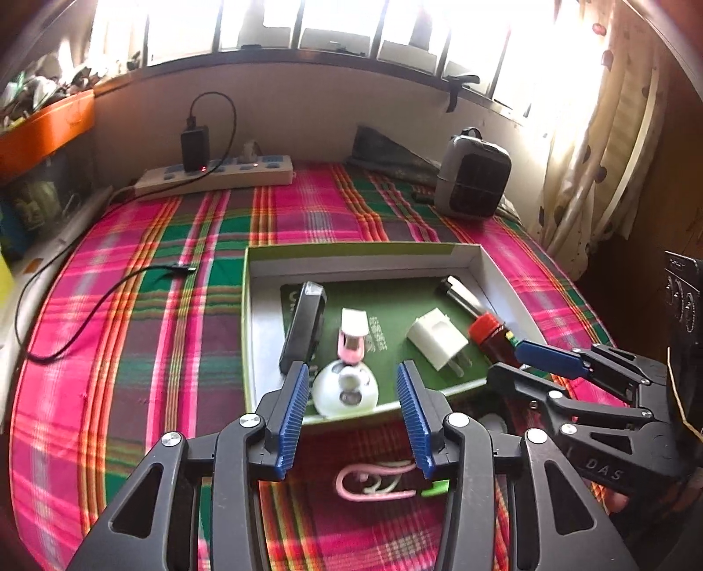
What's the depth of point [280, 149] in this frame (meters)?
0.426
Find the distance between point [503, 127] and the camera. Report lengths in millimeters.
463
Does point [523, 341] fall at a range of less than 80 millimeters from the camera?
Nope
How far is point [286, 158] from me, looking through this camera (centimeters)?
38.9
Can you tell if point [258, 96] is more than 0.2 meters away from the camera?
Yep
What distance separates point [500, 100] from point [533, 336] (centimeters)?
57.4
